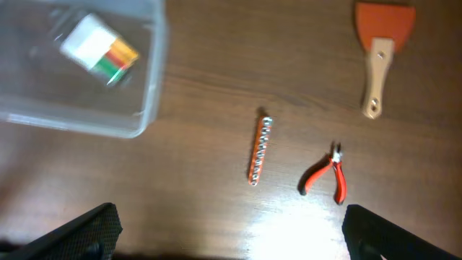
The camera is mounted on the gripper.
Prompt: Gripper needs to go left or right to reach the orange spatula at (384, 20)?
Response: right

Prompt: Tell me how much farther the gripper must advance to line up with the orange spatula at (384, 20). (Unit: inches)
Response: 13.8 in

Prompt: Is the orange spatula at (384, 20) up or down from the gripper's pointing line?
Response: up

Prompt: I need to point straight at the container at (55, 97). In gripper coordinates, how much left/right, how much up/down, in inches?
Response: left: 11.4 in, down: 1.6 in

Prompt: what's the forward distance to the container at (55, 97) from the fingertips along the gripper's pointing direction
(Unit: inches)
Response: 11.7 in

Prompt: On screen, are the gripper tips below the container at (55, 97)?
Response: yes

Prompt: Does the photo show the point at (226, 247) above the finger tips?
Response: no

